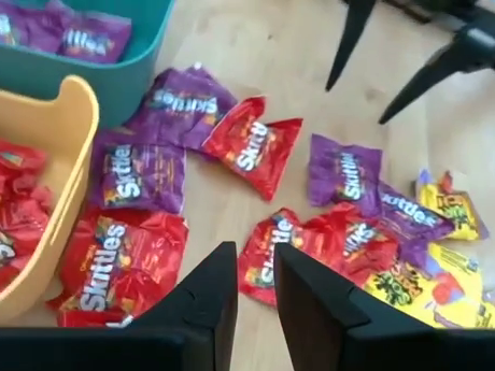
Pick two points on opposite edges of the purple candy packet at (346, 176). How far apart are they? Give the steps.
Actual span ~ 6.4 cm
Opposite edges: (308, 168), (378, 183)
Apparent span = sqrt((378 - 308)**2 + (183 - 168)**2) = 72 px
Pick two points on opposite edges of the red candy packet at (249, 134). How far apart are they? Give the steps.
Actual span ~ 6.3 cm
Opposite edges: (225, 117), (286, 161)
Apparent span = sqrt((286 - 225)**2 + (161 - 117)**2) = 75 px
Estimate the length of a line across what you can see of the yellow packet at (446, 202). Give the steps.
Actual span ~ 7.5 cm
Opposite edges: (422, 171), (475, 239)
Apparent span = sqrt((475 - 422)**2 + (239 - 171)**2) = 86 px
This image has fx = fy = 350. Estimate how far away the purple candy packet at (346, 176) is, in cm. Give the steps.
Depth = focal length * actual span / apparent span = 350 * 6.4 / 72 = 31.1 cm
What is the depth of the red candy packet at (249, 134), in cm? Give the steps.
Depth = focal length * actual span / apparent span = 350 * 6.3 / 75 = 29.4 cm
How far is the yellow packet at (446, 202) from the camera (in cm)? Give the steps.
Depth = focal length * actual span / apparent span = 350 * 7.5 / 86 = 30.5 cm
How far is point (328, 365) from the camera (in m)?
0.066
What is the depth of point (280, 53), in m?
0.384
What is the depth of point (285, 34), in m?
0.403
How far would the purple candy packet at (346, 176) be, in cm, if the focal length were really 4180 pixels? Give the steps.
Depth = focal length * actual span / apparent span = 4180 * 6.4 / 72 = 371.6 cm
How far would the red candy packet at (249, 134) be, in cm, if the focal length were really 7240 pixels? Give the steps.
Depth = focal length * actual span / apparent span = 7240 * 6.3 / 75 = 608.2 cm
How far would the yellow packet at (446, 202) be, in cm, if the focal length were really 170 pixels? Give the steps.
Depth = focal length * actual span / apparent span = 170 * 7.5 / 86 = 14.8 cm
